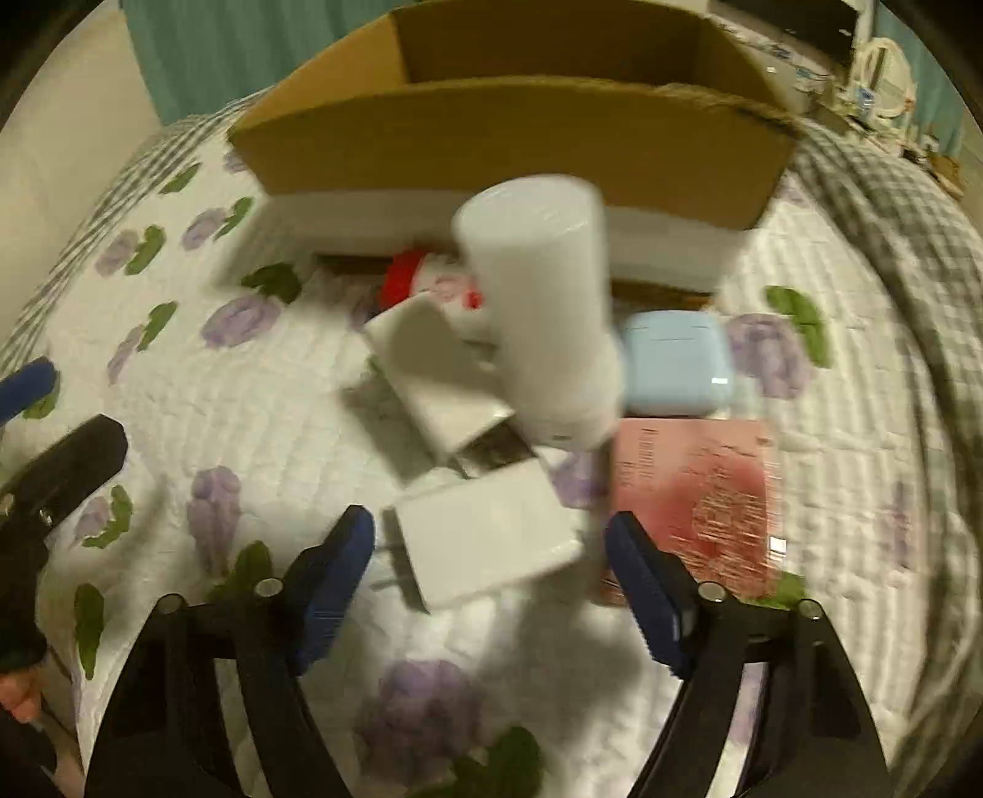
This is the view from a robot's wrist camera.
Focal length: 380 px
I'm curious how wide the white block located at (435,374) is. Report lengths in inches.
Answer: 1.2 inches.
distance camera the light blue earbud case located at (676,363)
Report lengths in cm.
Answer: 13.4 centimeters.
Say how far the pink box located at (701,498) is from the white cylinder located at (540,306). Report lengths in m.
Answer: 0.089 meters.
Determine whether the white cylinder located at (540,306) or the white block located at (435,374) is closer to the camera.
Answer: The white cylinder.
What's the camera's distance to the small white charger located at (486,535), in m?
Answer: 0.111 meters.
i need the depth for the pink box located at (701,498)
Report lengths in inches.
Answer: 4.5 inches.
